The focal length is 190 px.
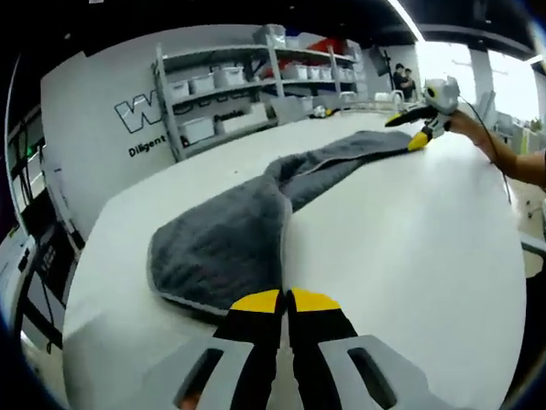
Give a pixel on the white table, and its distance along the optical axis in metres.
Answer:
(417, 261), 0.140 metres

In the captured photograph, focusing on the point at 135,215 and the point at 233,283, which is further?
the point at 135,215

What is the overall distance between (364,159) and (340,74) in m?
3.898

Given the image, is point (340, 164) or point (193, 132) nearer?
point (340, 164)

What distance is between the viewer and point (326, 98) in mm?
2876

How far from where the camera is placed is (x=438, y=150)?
1.204 ft

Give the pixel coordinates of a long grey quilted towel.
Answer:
(229, 247)

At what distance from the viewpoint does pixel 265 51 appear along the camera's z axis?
2.217m

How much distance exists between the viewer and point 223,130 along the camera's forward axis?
2315 mm

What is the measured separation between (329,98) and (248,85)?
5.156ft

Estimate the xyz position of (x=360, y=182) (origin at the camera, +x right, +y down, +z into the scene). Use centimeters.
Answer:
(14.8, -3.9, 30.6)

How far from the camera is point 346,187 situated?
300 millimetres

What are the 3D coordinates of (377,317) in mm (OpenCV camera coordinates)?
(77, 84, 111)

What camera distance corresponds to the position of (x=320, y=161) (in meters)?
0.374

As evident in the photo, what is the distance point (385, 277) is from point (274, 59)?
2.853m

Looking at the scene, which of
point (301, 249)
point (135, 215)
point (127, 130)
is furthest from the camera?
point (127, 130)

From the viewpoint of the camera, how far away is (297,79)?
2.588m

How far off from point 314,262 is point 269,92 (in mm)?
3349

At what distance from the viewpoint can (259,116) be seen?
255.1 cm
